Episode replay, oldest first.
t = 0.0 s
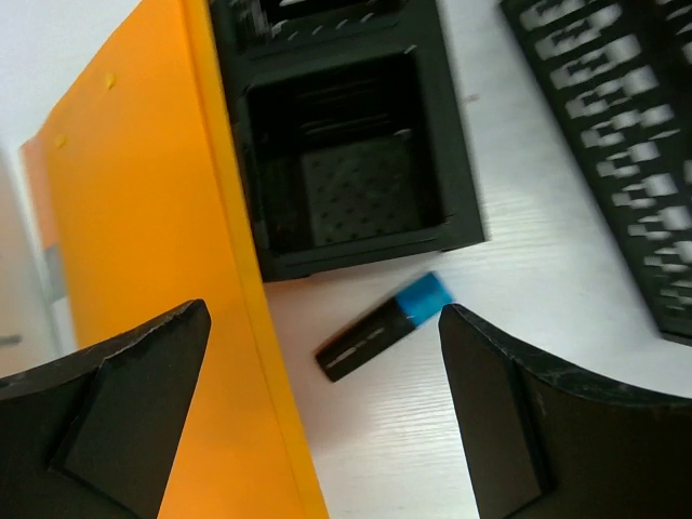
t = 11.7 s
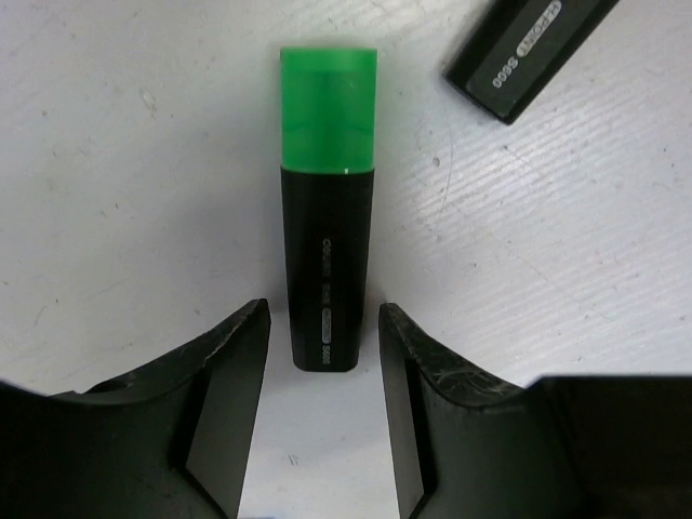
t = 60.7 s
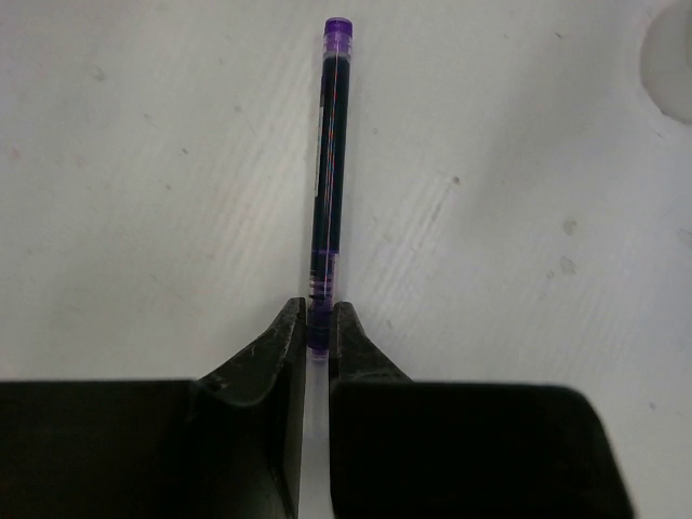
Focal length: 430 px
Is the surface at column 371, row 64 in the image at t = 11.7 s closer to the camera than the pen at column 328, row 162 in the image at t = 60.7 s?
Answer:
yes
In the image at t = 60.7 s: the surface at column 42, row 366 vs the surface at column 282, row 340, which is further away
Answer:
surface at column 42, row 366
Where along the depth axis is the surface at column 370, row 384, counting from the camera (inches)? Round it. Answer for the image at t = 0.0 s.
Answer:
12
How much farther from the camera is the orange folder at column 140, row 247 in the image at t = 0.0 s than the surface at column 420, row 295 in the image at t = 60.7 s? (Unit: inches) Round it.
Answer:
3
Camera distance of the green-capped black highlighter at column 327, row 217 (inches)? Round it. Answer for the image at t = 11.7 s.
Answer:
5
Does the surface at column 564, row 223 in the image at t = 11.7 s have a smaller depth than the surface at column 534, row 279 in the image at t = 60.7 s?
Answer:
yes
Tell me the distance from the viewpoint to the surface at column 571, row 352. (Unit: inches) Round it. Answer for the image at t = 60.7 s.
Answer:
6
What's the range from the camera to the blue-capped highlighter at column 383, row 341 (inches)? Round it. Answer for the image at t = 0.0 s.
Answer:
11
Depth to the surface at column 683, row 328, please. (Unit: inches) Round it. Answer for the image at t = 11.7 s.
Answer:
6
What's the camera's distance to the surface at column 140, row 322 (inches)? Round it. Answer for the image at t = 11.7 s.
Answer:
6
